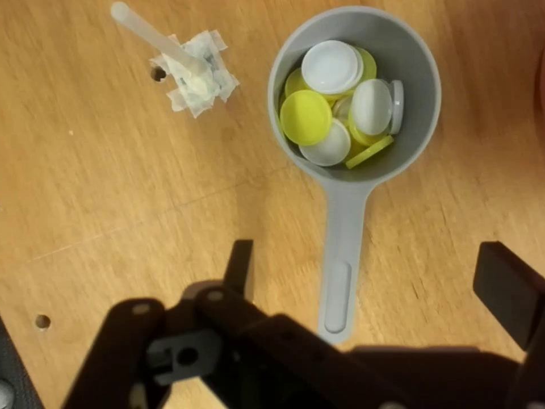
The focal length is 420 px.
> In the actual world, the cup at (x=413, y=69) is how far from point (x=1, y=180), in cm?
25.1 centimetres
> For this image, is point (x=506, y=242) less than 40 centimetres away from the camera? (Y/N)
Y
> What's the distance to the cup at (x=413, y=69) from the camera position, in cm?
21.5 centimetres
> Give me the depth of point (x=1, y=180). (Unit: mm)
263 millimetres
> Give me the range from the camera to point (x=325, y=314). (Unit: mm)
222 millimetres
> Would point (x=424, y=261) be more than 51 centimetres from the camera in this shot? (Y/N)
N
